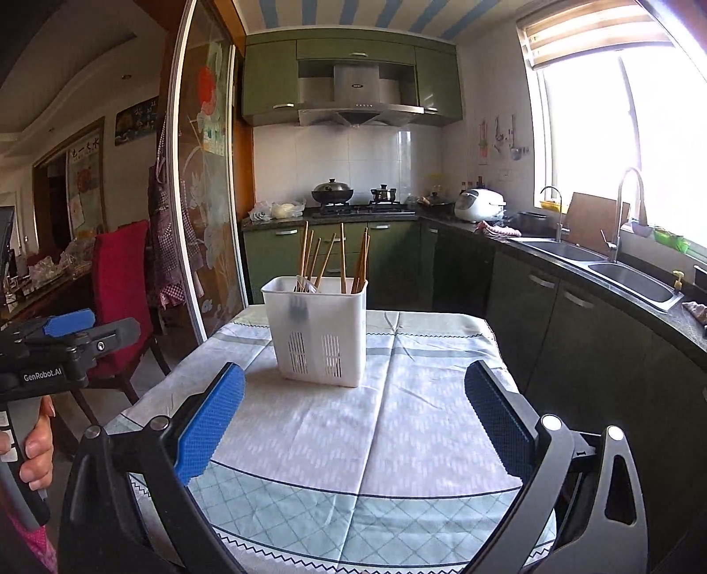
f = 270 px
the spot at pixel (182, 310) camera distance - 1.35 meters
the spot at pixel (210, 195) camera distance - 1.23 meters
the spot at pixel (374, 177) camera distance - 2.26 meters
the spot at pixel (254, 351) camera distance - 0.50 meters
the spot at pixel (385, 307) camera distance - 2.14 meters
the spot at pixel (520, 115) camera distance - 1.25 meters
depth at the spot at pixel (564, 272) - 0.69 meters
